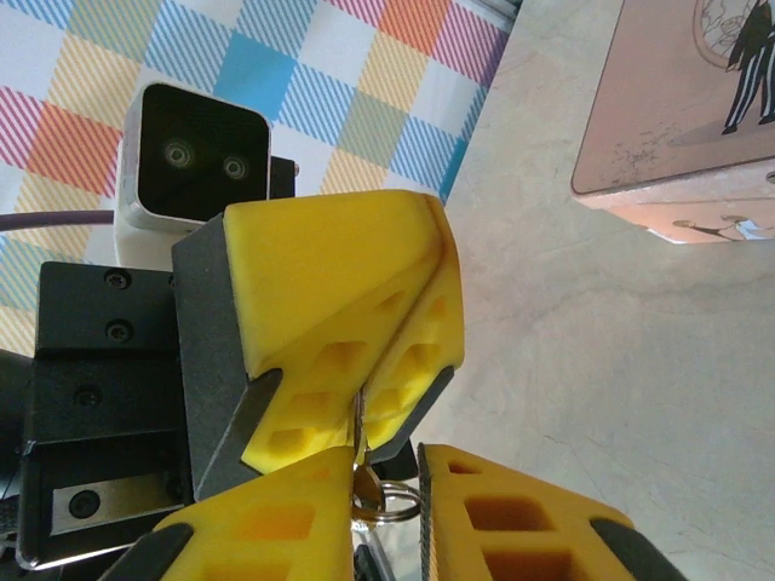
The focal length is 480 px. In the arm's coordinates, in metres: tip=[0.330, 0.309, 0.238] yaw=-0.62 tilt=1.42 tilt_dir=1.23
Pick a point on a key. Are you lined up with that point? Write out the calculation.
Key: pixel (365, 488)
Spot straight below the gripper: (389, 471)
Offset right in the image ≈ -0.005 m
Offset up in the image ≈ -0.001 m
Image right, in the arm's axes = (cos(yaw), sin(yaw)) = (cos(-0.62), sin(-0.62)) = (0.814, -0.581)
Image up, in the arm's axes = (-sin(yaw), cos(yaw)) = (0.581, 0.814)
Move = offset right × image right + offset up × image up = -0.005 × (0.814, -0.581) + (-0.001) × (0.581, 0.814) = (-0.005, 0.002) m
New position = tip + move = (0.330, 0.309) + (-0.005, 0.002) = (0.325, 0.311) m
Length of the move = √((-0.005)² + 0.002²) = 0.005 m
Lined up (within 0.02 m)? 0.005 < 0.02, so yes
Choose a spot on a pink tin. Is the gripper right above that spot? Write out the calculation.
Pink tin: pixel (678, 109)
Spot straight below the gripper: (389, 471)
Offset right in the image ≈ 0.061 m
Offset up in the image ≈ 0.188 m
Image right, in the arm's axes = (cos(yaw), sin(yaw)) = (cos(-0.62), sin(-0.62)) = (0.814, -0.581)
Image up, in the arm's axes = (-sin(yaw), cos(yaw)) = (0.581, 0.814)
Move = offset right × image right + offset up × image up = 0.061 × (0.814, -0.581) + 0.188 × (0.581, 0.814) = (0.159, 0.118) m
New position = tip + move = (0.330, 0.309) + (0.159, 0.118) = (0.489, 0.427) m
Length of the move = √(0.159² + 0.118²) = 0.198 m
Lined up (within 0.02 m)? 0.198 ≥ 0.02, so no
